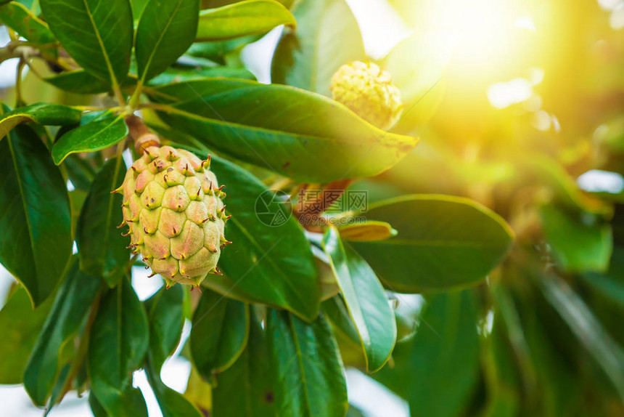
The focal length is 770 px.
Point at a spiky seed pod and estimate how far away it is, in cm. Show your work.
Pixel: (175, 214)
Endpoints: (156, 147), (194, 284)
Size in pixels = √((194 − 156)² + (284 − 147)²) = 142 px
Real size ≈ 7.6 cm
Distance from the camera = focal length × real size ÷ size in pixels = 770 × 7.6 ÷ 142 = 41.2 cm
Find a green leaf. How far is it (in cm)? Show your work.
Pixel: (282, 128)
Endpoints: (154, 96), (402, 157)
Size in pixels = √((402 − 154)² + (157 − 96)²) = 255 px
Real size ≈ 15.7 cm
Distance from the camera = focal length × real size ÷ size in pixels = 770 × 15.7 ÷ 255 = 47.4 cm
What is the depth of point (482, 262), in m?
0.58
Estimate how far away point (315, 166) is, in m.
0.48
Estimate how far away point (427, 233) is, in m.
0.58
